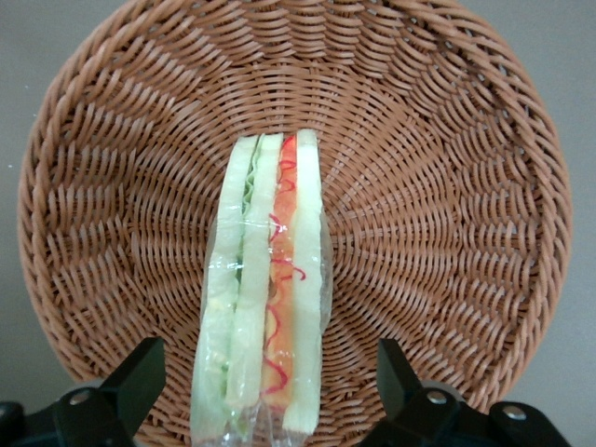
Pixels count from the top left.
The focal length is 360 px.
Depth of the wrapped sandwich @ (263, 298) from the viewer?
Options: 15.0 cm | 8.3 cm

15.0 cm

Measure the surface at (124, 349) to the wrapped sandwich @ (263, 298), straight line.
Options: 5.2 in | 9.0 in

5.2 in

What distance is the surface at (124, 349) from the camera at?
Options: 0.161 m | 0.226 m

0.226 m

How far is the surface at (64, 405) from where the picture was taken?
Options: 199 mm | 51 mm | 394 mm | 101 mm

101 mm

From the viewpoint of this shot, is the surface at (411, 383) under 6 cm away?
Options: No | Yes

No

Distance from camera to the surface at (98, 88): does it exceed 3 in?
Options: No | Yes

Yes

